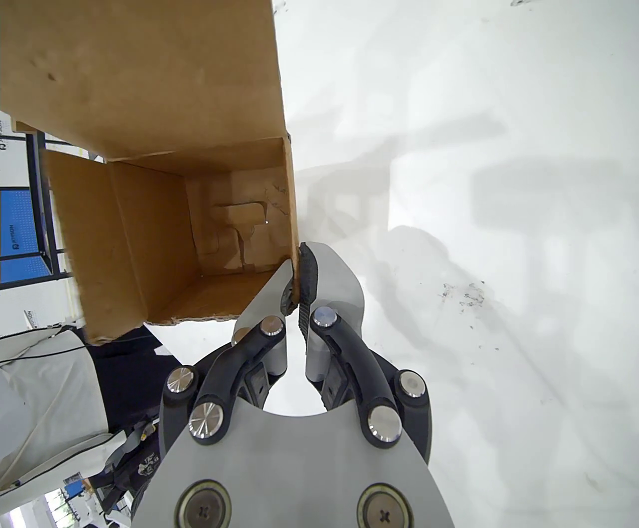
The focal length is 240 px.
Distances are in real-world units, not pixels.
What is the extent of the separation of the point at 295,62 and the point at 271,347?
0.21 meters

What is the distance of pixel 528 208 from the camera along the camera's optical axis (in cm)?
12.0

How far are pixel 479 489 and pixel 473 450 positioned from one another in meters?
0.04

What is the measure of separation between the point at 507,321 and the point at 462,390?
2.31 inches

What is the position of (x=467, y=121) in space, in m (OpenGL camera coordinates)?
(0.095, 0.079, -0.129)

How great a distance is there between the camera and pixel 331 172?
18.4 cm

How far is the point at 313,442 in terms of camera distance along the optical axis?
51 mm

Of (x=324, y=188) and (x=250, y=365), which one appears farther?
(x=324, y=188)

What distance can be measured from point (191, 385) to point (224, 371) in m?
0.01

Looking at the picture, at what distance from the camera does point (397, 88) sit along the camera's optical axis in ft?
0.48

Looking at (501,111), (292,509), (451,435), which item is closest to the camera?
(292,509)

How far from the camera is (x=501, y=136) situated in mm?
121

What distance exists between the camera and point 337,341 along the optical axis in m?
0.07

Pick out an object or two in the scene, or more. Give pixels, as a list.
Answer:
- carton [150,150]

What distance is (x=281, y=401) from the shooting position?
0.26 m

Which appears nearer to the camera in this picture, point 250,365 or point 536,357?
point 250,365

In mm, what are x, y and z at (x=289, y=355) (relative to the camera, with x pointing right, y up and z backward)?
(-16, -102, -243)

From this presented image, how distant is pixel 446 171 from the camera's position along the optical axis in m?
0.14
